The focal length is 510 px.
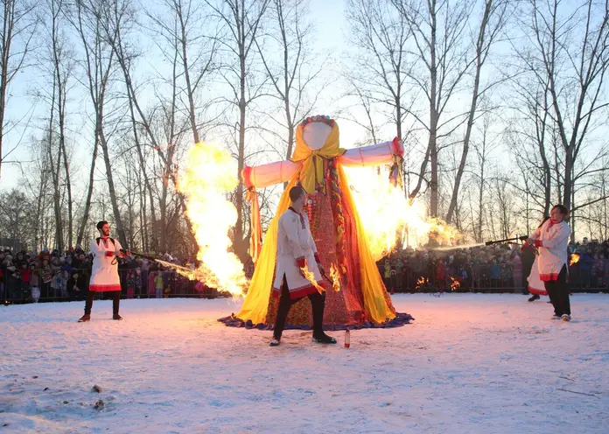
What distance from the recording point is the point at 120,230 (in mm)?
21047

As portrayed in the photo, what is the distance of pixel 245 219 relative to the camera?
99.9 ft

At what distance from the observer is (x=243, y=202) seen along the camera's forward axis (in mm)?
20719

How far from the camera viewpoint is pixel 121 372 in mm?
4887

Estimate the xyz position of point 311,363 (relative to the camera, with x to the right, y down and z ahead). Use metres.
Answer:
(0.07, 1.49, 5.19)

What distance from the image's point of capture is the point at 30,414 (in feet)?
11.9

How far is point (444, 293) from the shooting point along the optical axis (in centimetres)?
1816

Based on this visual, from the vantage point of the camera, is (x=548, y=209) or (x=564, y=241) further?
(x=548, y=209)

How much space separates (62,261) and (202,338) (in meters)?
11.1

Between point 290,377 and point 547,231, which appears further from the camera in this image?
point 547,231

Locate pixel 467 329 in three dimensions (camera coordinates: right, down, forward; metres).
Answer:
(2.41, 1.66, 7.53)

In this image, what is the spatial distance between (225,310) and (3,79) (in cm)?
1322

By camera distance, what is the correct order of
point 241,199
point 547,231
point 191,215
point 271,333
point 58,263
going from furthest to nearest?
1. point 241,199
2. point 58,263
3. point 191,215
4. point 547,231
5. point 271,333

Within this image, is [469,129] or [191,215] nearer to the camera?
[191,215]

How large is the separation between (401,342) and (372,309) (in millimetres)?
1915

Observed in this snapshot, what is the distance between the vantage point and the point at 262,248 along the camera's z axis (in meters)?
8.84

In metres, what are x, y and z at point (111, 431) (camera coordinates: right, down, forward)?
(-1.22, 1.36, 3.21)

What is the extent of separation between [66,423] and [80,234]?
22.5 meters

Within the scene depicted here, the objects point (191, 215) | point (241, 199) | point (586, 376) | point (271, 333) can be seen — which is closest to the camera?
point (586, 376)

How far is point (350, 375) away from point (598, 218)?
49.3m

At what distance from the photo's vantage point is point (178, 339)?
22.9 ft

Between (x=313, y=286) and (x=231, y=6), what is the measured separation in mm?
16067

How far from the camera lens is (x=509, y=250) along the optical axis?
19750mm
